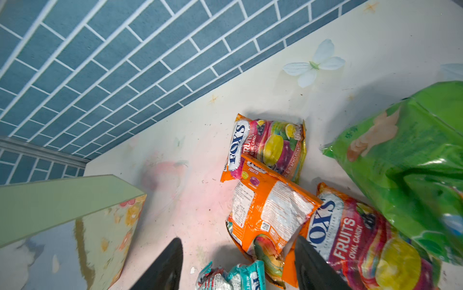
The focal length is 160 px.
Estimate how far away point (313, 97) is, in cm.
32.0
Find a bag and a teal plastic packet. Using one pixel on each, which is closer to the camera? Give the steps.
Bag: at (272, 141), depth: about 27.9 cm
Teal plastic packet: at (245, 277), depth: about 21.1 cm
Depths: 21.1 < 27.9
Closer: teal plastic packet
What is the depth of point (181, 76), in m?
0.448
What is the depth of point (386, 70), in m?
0.275
